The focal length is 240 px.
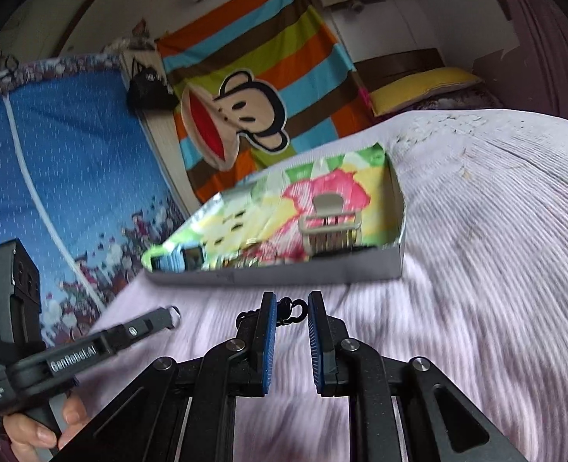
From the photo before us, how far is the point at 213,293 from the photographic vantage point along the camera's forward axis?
9.97 inches

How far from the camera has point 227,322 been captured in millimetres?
208

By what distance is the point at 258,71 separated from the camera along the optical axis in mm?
1386

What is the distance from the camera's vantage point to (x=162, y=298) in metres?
0.28

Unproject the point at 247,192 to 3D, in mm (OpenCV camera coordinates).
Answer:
(-73, -78, 472)

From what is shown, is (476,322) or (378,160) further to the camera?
(378,160)

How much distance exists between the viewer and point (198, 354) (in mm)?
182

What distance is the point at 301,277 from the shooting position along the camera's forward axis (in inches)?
7.87

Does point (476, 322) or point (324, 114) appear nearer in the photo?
point (476, 322)

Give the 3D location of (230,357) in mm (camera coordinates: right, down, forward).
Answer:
(-18, 42, 71)

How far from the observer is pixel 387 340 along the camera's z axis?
12.2 cm

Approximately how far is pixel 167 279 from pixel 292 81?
1.51 m

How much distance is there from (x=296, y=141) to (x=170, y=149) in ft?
2.67

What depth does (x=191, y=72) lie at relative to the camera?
1353 mm

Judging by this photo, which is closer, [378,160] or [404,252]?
[404,252]

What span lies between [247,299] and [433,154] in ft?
1.03

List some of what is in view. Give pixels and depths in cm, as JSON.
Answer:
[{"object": "shallow grey box", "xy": [286, 273], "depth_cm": 20.3}]

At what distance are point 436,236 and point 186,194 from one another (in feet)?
4.87
